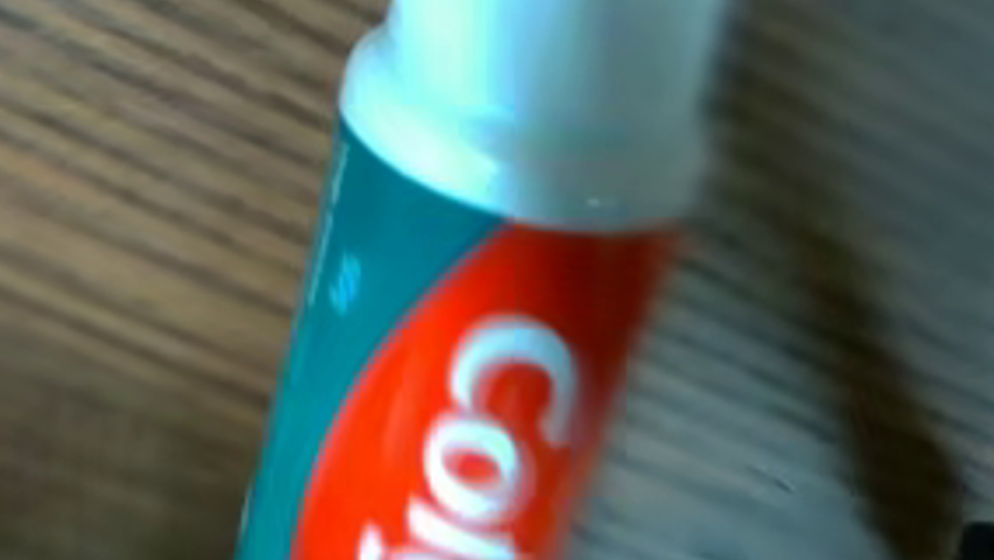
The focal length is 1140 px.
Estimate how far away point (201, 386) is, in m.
0.090
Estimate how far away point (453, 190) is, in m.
0.060
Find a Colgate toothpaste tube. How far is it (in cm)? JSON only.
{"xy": [523, 89], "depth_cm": 5.9}
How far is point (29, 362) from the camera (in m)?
0.089
